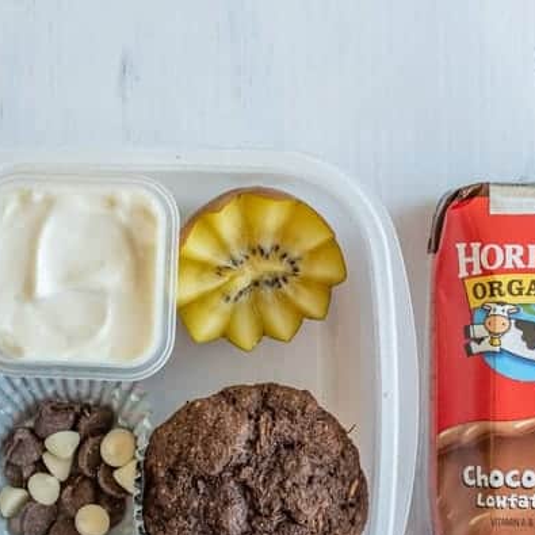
In this picture, how far from the camera is the chocolate muffin at (253, 495)? Tell me briefly.
About 45.1 centimetres.
How far is the point at (430, 500) from me, looking through this camera? Tell me briefly.
It's about 49.1 centimetres away.
How far away does the chocolate milk carton at (516, 390) sit from the point where this was shot? Tell me briefly.
It's about 47.3 centimetres away.
